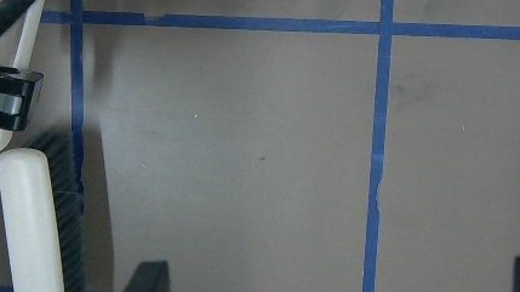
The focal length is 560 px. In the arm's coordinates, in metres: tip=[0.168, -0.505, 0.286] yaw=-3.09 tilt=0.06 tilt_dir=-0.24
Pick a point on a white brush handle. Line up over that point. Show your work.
White brush handle: pixel (22, 169)
Spot straight below the gripper: (335, 114)
Offset right in the picture ~ -0.227 m
Offset up in the picture ~ -0.028 m
Picture right, in the arm's axes = (cos(yaw), sin(yaw)) = (cos(-3.09), sin(-3.09)) = (-0.999, -0.052)
Picture up, in the arm's axes = (-sin(yaw), cos(yaw)) = (0.052, -0.999)
Move = offset right * picture right + offset up * picture up = -0.227 * (-0.999, -0.052) + (-0.028) * (0.052, -0.999) = (0.225, 0.040) m
New position = tip + move = (0.168, -0.505) + (0.225, 0.040) = (0.393, -0.465) m
Length of the move = sqrt(0.225**2 + 0.040**2) = 0.229 m
Lined up before moving (within 0.02 m)? 0.229 >= 0.02, so no
